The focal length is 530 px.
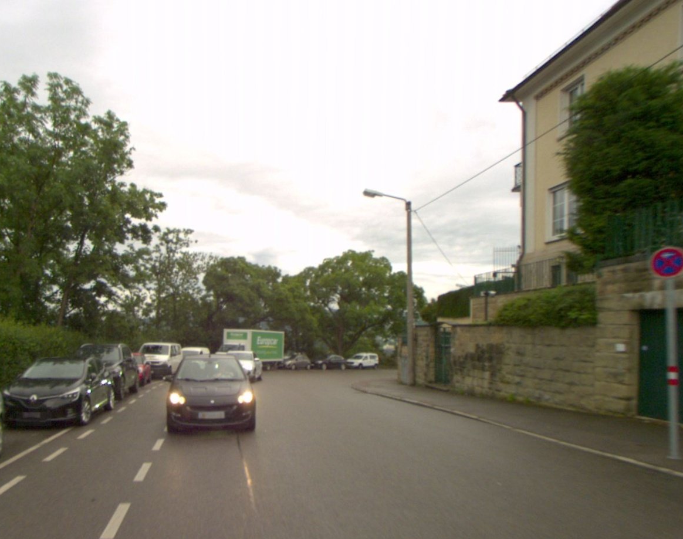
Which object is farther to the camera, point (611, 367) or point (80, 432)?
point (611, 367)

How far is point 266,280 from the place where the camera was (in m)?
50.4

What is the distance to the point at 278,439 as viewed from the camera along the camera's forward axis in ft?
30.5

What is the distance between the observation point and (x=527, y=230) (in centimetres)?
2532

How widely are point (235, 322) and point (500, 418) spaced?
123 feet

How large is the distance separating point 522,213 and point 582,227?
1134 centimetres

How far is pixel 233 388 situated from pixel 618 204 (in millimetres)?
9269

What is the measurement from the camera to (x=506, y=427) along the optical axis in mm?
11848

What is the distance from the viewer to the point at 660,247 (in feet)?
44.0

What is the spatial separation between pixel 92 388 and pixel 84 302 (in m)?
17.5

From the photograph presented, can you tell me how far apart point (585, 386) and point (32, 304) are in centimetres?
2298

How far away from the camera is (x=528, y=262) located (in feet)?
81.5

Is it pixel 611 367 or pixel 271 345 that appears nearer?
pixel 611 367

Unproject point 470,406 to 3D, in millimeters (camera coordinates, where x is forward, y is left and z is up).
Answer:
(15230, -3308, -3764)

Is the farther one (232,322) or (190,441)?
(232,322)

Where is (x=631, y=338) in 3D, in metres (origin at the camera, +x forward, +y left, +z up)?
(12.17, -5.59, -1.49)

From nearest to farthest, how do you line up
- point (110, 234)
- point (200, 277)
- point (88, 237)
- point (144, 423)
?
1. point (144, 423)
2. point (88, 237)
3. point (110, 234)
4. point (200, 277)

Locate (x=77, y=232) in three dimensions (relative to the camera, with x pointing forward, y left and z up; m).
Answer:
(25.88, 13.70, 2.06)

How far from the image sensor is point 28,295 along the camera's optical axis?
23.5 metres

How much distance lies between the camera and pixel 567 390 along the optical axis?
13876 millimetres

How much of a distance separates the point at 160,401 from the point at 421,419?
26.2 ft

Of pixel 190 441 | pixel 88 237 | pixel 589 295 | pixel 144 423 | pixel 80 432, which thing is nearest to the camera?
pixel 190 441

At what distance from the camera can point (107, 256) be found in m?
25.6
